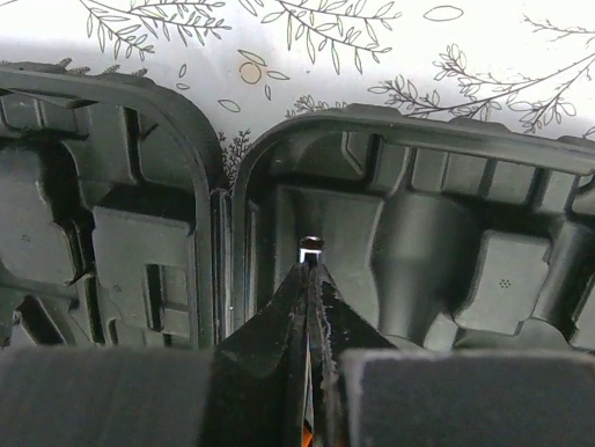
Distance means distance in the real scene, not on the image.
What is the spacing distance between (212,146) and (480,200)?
0.305ft

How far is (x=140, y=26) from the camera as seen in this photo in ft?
0.503

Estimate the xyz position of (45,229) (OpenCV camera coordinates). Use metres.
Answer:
(-0.093, 0.002, 0.169)

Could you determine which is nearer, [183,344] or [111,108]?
[111,108]

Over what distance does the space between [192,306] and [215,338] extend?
17 mm

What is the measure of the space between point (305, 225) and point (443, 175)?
49 millimetres

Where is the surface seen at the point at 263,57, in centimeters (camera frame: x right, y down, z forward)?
(-1.1, -5.5, 15.0)

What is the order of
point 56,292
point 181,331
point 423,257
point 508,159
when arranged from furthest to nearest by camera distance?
1. point 56,292
2. point 181,331
3. point 423,257
4. point 508,159

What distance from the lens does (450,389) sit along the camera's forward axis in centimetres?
3.2

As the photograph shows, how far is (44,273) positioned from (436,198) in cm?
15.1

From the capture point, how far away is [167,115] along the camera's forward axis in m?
0.139

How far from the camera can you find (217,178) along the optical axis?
0.159m

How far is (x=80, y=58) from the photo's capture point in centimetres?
16.3

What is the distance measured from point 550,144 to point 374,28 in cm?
6.2

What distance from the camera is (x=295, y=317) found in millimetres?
97

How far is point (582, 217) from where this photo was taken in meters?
0.139

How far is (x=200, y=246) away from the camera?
161 mm

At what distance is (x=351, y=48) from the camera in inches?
5.62

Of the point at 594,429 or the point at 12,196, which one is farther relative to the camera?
the point at 12,196

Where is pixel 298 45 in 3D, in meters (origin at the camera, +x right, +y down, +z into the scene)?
(0.000, -0.058, 0.146)

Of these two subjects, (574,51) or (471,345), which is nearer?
(574,51)

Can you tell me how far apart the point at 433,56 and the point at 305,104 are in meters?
0.044

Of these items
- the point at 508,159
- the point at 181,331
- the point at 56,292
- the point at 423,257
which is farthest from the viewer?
the point at 56,292
